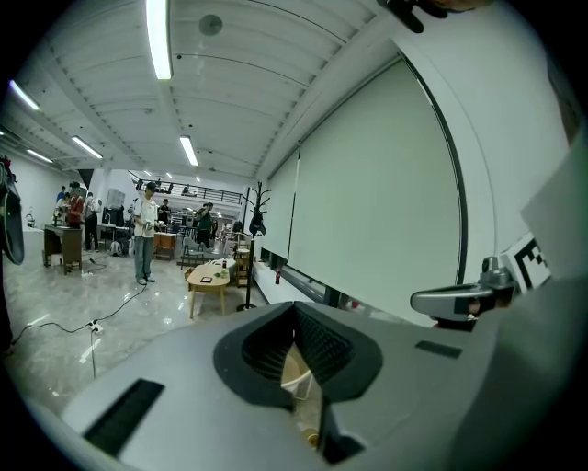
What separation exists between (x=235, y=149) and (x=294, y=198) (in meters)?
2.013

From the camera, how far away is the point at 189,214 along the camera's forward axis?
15.629 feet

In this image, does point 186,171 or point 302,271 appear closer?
point 302,271

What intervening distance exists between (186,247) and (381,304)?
3.623 m

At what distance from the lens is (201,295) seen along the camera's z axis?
5.958 ft

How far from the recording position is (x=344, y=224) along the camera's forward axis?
106.3 centimetres

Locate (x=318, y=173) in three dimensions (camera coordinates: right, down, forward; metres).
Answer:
(0.278, -0.696, 1.475)

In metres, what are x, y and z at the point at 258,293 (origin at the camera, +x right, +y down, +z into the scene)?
(-0.619, 1.041, 2.307)

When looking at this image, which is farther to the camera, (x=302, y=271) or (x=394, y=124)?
(x=302, y=271)

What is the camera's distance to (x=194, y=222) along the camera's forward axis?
4942 millimetres

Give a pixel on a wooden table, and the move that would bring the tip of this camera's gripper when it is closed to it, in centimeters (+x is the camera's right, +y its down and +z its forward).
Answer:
[209,276], offset (-106.7, 46.5, 143.5)

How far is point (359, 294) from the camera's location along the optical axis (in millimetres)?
847

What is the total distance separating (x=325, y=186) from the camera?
133.9cm

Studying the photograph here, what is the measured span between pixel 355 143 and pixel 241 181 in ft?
12.916

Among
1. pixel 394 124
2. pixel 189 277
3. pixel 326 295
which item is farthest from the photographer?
pixel 189 277

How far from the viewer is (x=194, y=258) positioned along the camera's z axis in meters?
3.196

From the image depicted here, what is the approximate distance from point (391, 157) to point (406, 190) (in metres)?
0.261

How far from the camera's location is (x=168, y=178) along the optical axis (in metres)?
4.083
